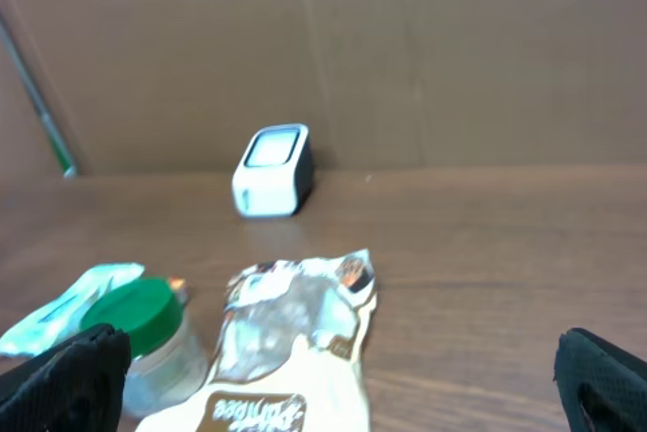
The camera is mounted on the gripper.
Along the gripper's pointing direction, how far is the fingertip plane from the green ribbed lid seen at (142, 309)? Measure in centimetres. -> Looks like 16.9cm.
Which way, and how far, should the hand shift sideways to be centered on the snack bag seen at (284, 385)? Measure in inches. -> Close to 1.8in to the left.
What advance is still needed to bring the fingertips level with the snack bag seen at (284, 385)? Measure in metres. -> It's 0.133m.
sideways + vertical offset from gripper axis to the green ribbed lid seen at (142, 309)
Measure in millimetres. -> It's 148mm to the left and 132mm down.
